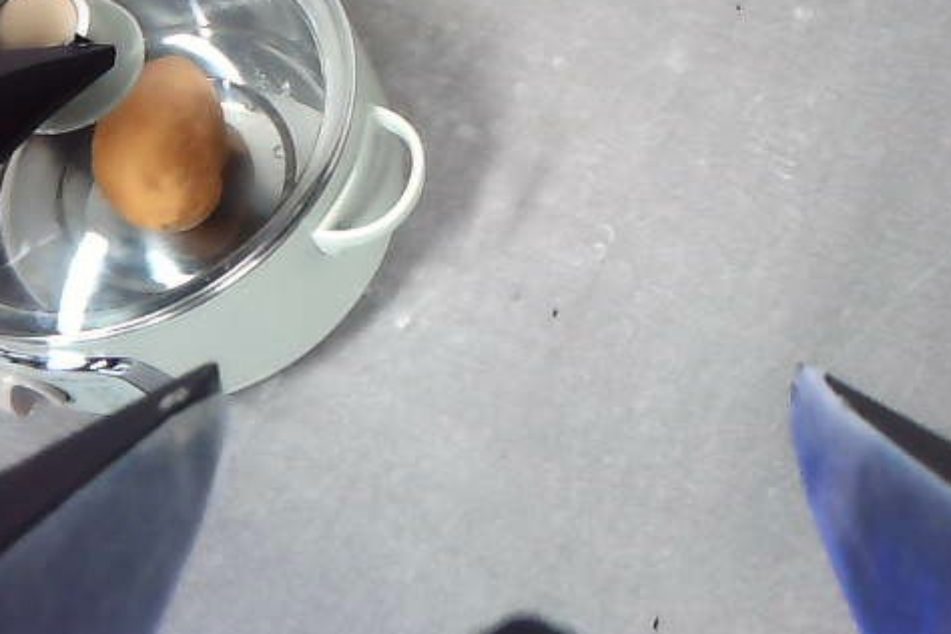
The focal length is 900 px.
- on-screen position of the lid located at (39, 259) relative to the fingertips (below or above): above
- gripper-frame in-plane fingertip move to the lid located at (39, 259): 9.9 inches left / 5.0 inches down
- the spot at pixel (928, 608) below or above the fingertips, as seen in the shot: below
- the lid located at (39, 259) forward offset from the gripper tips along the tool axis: 12.9 inches
